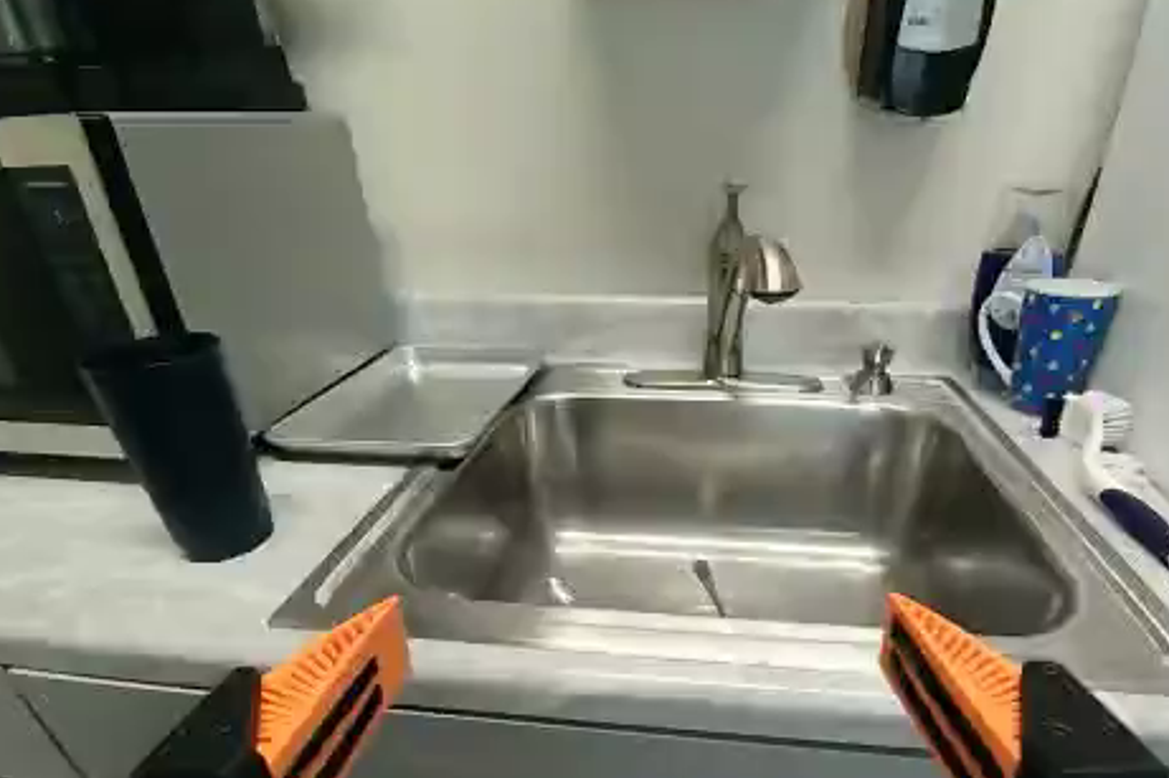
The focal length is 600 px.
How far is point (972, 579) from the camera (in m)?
0.558
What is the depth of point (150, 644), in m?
0.399
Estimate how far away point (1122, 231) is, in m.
0.611
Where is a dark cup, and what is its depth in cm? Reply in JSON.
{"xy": [163, 389], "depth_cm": 40.0}
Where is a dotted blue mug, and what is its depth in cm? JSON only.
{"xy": [1068, 312], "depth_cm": 60.9}
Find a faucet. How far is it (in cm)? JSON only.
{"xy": [749, 267], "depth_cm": 57.8}
